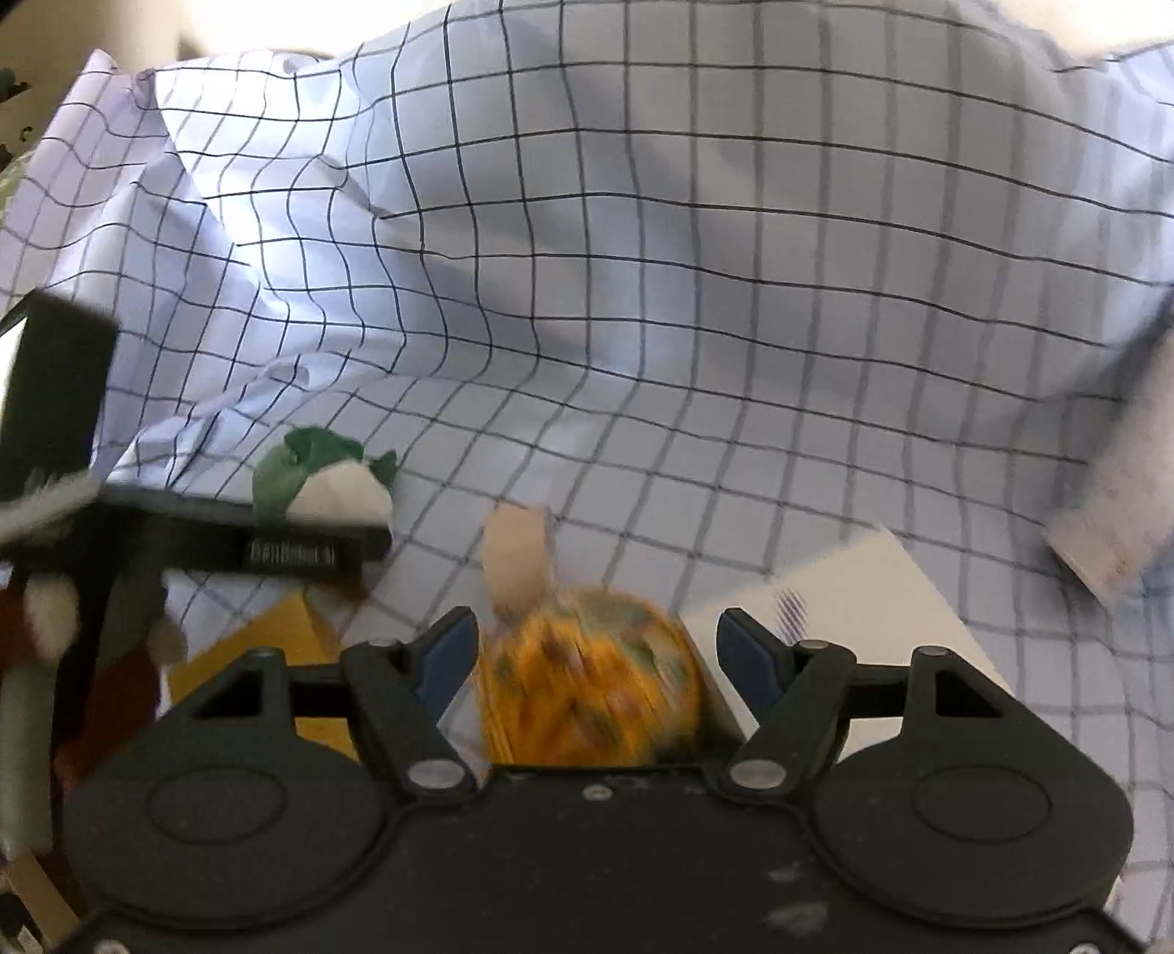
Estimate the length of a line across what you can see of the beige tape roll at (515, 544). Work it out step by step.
Physical size: about 2.7 cm
Edges: (482, 565), (553, 558)
Apparent size = sqrt((553 - 482)^2 + (565 - 558)^2) = 71 px
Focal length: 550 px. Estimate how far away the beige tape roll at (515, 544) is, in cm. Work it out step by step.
Distance from the camera = focal length * physical size / apparent size = 550 * 2.7 / 71 = 20.9 cm
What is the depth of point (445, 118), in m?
0.252
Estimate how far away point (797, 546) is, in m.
0.248
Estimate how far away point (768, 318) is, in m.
0.287
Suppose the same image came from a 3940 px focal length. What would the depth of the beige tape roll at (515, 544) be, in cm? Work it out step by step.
Distance from the camera = focal length * physical size / apparent size = 3940 * 2.7 / 71 = 149.8 cm
